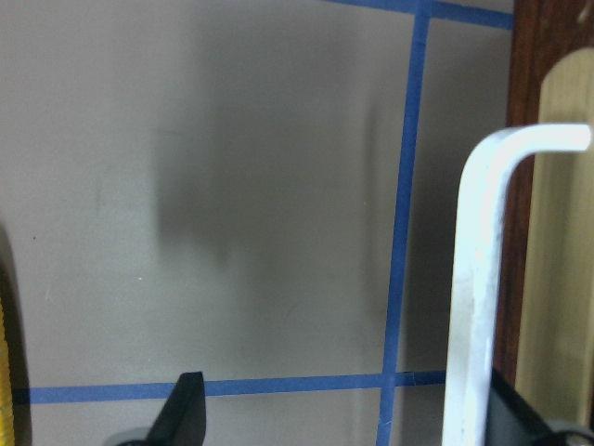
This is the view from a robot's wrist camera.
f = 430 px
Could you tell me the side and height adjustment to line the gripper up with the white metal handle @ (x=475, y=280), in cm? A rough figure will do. right: 4 cm, then up: 4 cm
